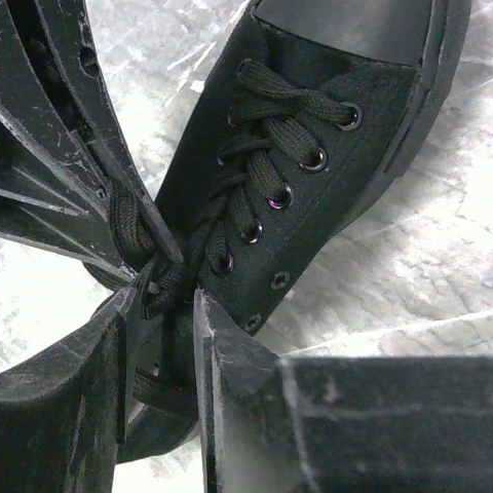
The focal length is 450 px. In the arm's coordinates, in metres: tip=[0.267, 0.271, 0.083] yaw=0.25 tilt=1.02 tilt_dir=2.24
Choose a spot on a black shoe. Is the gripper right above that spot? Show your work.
Black shoe: pixel (328, 84)
Where the gripper would land: (260, 286)
Gap right in the picture ≈ 0.046 m
Gap up in the picture ≈ 0.072 m
Picture right, in the arm's axes = (cos(yaw), sin(yaw)) = (cos(0.25), sin(0.25)) = (0.969, 0.247)
Picture up, in the arm's axes = (-sin(yaw), cos(yaw)) = (-0.247, 0.969)
Move = gap right × picture right + gap up × picture up = 0.046 × (0.969, 0.247) + 0.072 × (-0.247, 0.969) = (0.027, 0.081) m
New position = tip + move = (0.267, 0.271) + (0.027, 0.081) = (0.294, 0.352) m
Distance to move = √(0.027² + 0.081²) = 0.085 m
Lined up (within 0.02 m)? 0.085 ≥ 0.02, so no
